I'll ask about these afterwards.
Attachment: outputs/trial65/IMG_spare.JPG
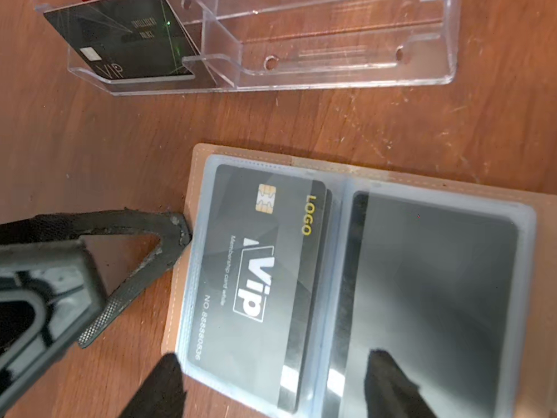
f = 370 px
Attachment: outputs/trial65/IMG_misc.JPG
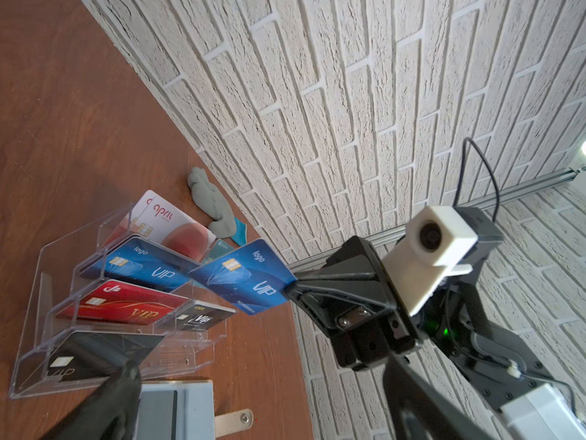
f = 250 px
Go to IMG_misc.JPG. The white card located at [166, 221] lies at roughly 19.6cm from the camera.
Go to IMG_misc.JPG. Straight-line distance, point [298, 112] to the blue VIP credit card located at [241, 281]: 46.6cm.
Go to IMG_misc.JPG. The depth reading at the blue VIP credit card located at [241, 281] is 16.7cm.
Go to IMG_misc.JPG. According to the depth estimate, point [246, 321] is 50.5cm from the camera.
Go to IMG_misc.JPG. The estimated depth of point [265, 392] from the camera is 48.6cm.
